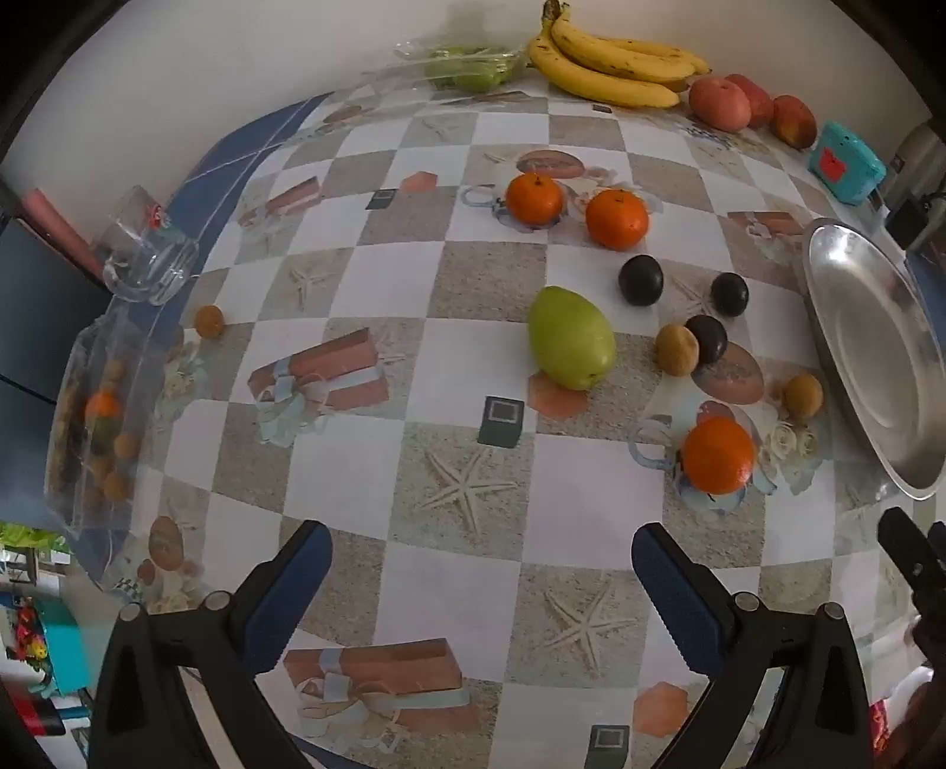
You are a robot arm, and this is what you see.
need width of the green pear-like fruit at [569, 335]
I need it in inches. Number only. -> 1.9
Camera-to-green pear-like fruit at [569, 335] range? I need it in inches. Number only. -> 6.1
